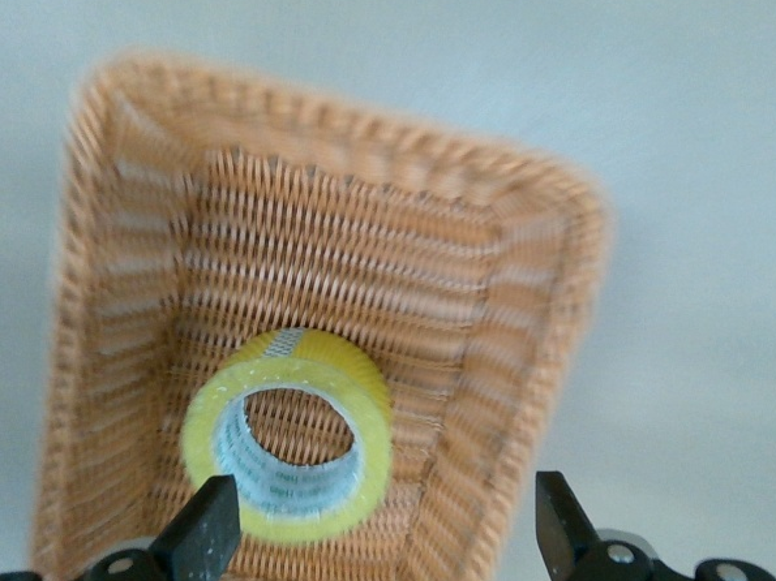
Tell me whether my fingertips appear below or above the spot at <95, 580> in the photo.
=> Above
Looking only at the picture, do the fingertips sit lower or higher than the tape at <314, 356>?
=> Lower
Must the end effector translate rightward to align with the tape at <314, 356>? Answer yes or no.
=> No
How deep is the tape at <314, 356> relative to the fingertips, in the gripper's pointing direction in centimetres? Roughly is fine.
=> 9 cm
